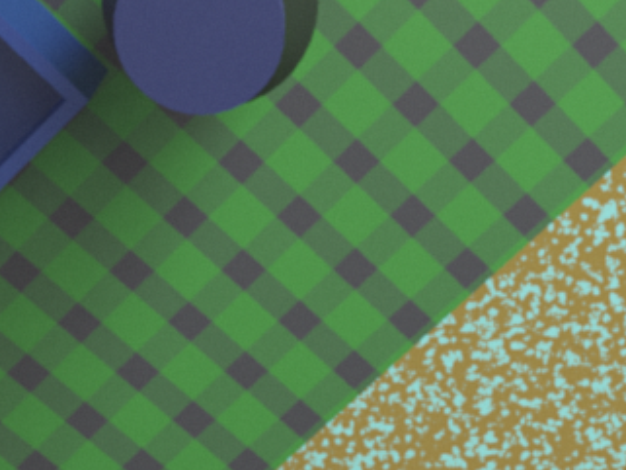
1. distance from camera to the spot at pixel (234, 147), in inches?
13.2 inches.
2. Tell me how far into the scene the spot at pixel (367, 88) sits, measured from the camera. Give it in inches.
13.0 inches.
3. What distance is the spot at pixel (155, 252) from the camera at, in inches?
13.5 inches.
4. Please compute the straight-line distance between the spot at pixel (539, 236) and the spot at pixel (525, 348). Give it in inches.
1.3 inches.
